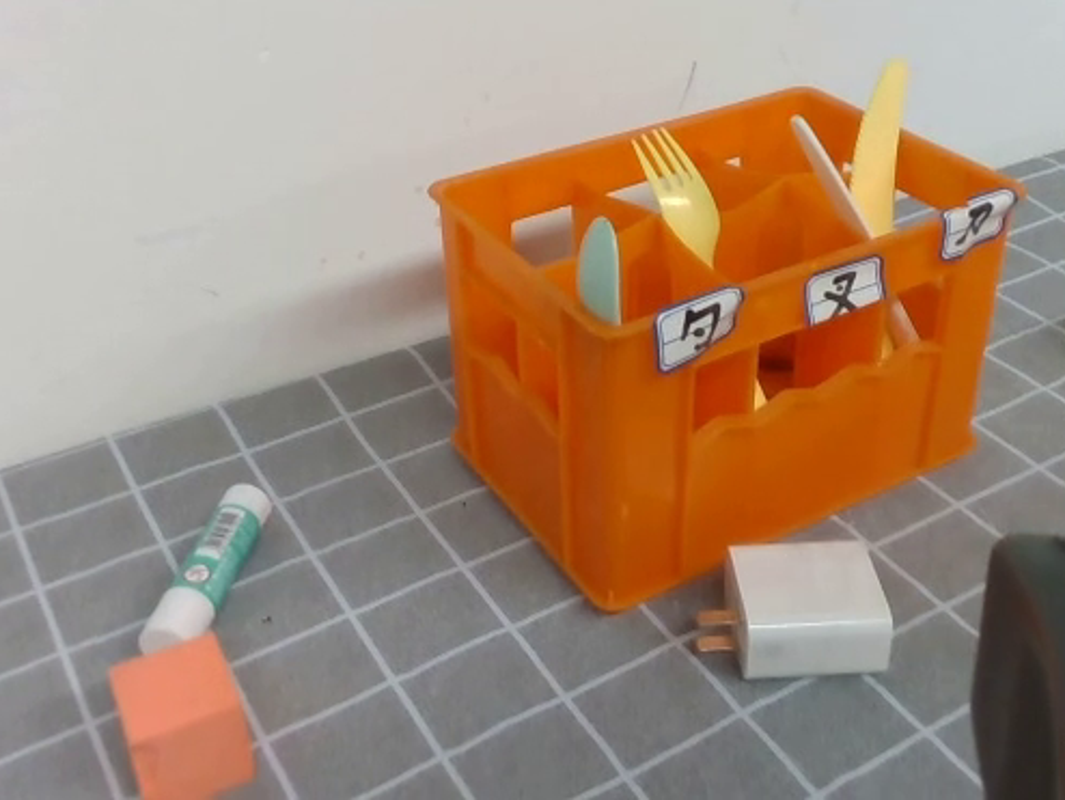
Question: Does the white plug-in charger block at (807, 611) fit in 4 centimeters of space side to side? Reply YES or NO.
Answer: NO.

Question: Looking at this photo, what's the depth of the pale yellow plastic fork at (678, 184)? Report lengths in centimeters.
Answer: 51.1

